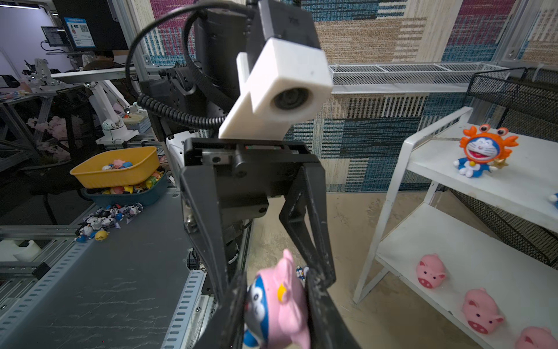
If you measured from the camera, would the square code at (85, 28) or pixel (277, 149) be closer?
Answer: Pixel (277, 149).
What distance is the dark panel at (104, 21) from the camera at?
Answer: 23.6in.
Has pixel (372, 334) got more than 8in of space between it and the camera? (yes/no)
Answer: Yes.
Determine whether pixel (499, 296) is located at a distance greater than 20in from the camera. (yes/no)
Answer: No.
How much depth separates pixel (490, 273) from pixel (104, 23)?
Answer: 11.8in.
